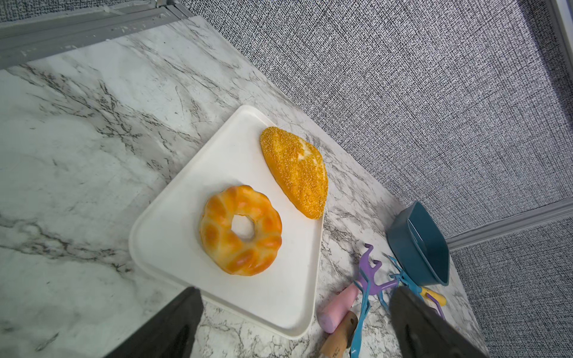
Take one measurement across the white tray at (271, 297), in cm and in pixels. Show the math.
Actual size ≈ 22.4 cm
Edges: (180, 171), (315, 293)
Size in pixels = sqrt((315 - 180)^2 + (293 - 171)^2) = 182 px
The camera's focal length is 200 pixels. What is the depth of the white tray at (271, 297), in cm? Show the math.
Distance from the camera = focal length * actual size / size in pixels = 200 * 22.4 / 182 = 24.6 cm
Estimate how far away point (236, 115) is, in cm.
34.2
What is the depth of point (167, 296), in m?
0.177
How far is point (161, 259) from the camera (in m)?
0.185
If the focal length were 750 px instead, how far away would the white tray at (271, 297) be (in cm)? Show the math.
Distance from the camera = focal length * actual size / size in pixels = 750 * 22.4 / 182 = 92.3 cm
